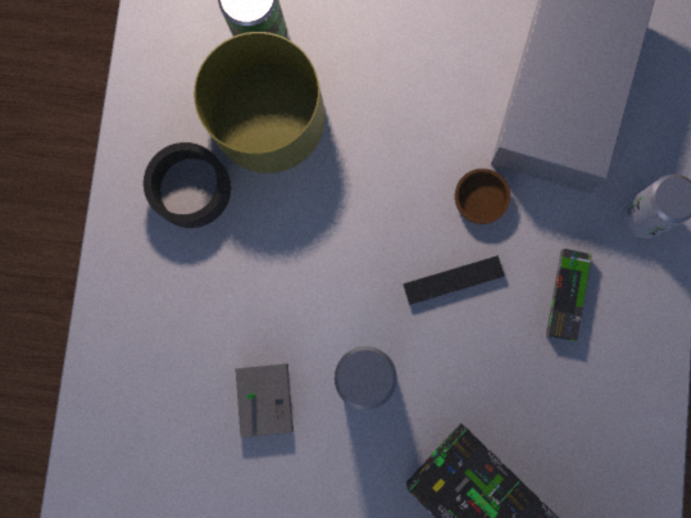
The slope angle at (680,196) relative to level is 0 degrees.
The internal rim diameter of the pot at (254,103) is 5 inches.
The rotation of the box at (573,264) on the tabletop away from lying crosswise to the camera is 78 degrees.
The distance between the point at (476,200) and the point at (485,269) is 3 inches.
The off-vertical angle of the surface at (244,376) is 90 degrees.
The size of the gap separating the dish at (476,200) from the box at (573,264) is 3 inches.
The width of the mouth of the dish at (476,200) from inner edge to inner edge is 2 inches.
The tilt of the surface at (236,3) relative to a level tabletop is 0 degrees.
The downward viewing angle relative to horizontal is 83 degrees.
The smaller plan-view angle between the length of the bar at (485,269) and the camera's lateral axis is 16 degrees.
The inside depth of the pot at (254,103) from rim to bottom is 4 inches.
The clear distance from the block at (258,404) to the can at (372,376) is 2 inches.
